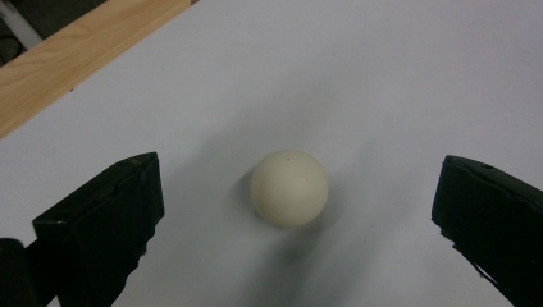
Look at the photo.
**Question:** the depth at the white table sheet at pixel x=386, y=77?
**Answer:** I'd say 195 mm.

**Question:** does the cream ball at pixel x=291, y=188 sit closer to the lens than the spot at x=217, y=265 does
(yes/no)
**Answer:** Yes.

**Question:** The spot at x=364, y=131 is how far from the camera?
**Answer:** About 178 mm from the camera.

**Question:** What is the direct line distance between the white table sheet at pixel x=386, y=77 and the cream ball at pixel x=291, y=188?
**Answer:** Roughly 120 mm.

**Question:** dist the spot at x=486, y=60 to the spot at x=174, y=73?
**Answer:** Just about 225 mm.

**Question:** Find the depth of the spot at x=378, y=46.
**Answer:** 207 mm.

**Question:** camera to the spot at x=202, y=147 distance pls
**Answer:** Looks like 179 mm.

